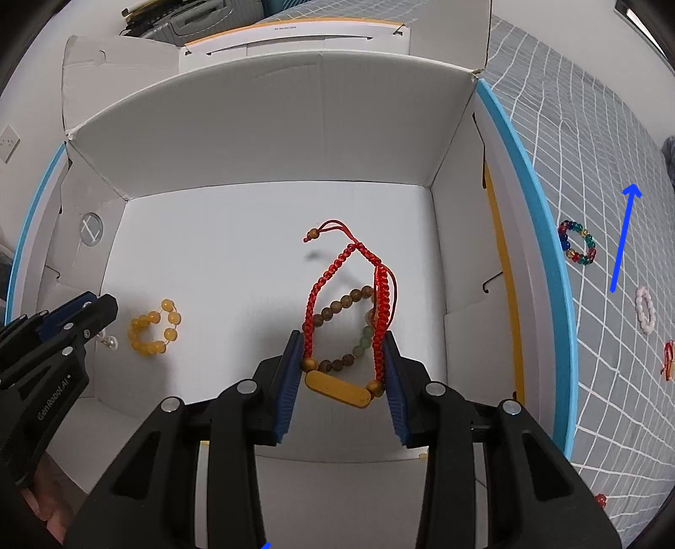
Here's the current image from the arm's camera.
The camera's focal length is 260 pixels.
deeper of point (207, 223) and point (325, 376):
Point (207, 223)
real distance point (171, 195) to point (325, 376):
9.1 inches
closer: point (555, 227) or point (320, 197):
Point (555, 227)
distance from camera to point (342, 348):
6.7 inches
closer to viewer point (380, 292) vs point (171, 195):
Point (380, 292)
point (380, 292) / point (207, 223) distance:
6.5 inches
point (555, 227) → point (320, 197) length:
6.8 inches
